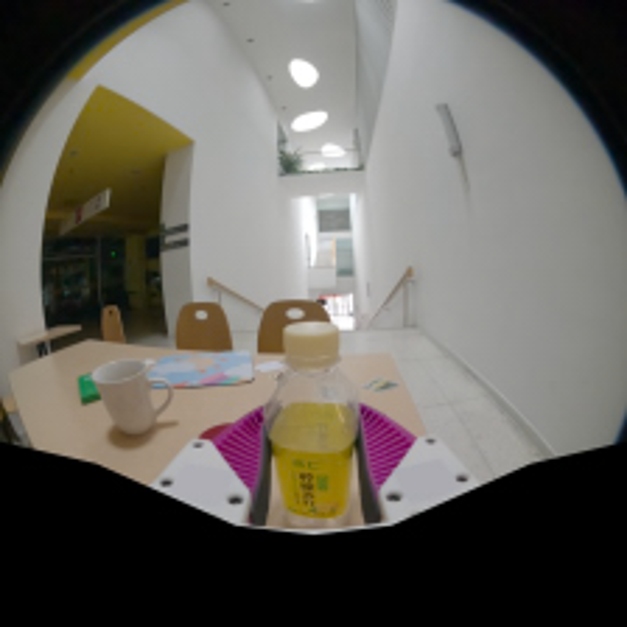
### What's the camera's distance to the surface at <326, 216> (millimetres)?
Around 6011 millimetres.

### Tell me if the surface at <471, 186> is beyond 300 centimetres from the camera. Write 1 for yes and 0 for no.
0

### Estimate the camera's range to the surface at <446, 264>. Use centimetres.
Around 237.4 centimetres.

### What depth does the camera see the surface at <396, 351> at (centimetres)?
Around 291.2 centimetres.

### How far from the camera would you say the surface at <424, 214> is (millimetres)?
Around 2763 millimetres.

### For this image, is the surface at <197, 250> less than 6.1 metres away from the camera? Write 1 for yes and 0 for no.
1

